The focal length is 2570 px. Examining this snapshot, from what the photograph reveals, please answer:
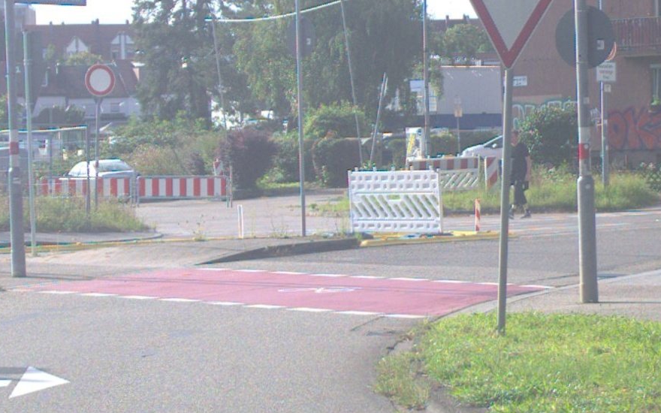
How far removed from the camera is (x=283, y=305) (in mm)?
24998

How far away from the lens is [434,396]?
607 inches

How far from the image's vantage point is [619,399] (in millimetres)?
14138

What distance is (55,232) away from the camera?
37.3m

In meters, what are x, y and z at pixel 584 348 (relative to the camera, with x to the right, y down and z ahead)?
(1.74, 0.97, 17.70)

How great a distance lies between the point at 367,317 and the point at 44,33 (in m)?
15.5

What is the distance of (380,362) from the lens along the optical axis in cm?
1848

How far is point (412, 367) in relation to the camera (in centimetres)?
1733

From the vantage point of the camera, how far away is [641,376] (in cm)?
1531

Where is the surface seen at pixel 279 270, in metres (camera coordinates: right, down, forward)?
(-0.62, 0.77, 31.10)

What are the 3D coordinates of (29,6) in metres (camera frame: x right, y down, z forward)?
(-3.63, -2.40, 31.07)

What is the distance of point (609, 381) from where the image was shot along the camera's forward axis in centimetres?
1517

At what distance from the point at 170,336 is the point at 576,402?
7.44 metres

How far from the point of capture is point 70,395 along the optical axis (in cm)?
1632
